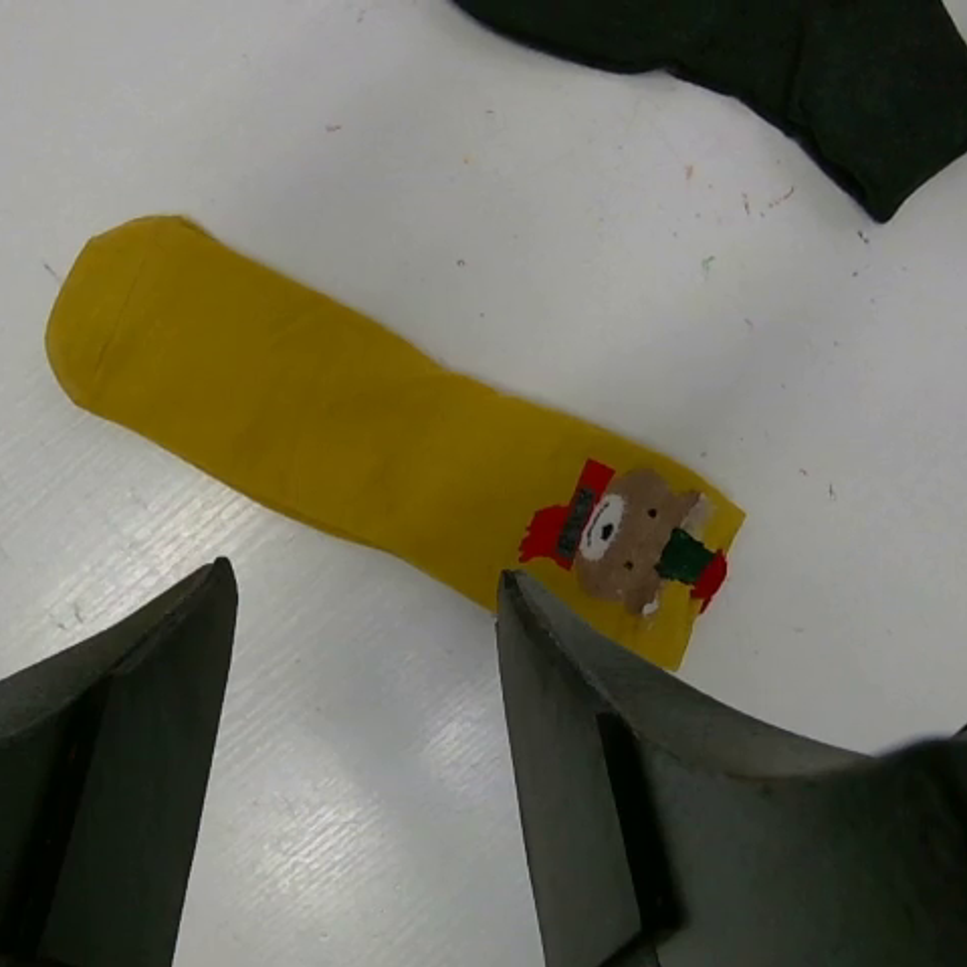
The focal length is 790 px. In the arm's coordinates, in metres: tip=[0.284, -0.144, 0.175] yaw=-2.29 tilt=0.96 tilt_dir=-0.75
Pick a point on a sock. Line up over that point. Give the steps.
Sock: pixel (269, 384)
Spot straight below the gripper: (362, 566)
Error right in the picture: about -0.037 m
Error up in the picture: about 0.070 m
Picture right, in the arm's axes = (cos(yaw), sin(yaw)) = (cos(-2.29), sin(-2.29)) = (-0.659, -0.752)
Picture up, in the arm's axes = (-sin(yaw), cos(yaw)) = (0.752, -0.659)
Move = error right * picture right + error up * picture up = -0.037 * (-0.659, -0.752) + 0.070 * (0.752, -0.659) = (0.077, -0.018) m
New position = tip + move = (0.284, -0.144) + (0.077, -0.018) = (0.361, -0.162) m
Length of the move = sqrt(0.077^2 + (-0.018)^2) = 0.079 m
Lined up to begin with (within 0.02 m)? 0.079 >= 0.02, so no
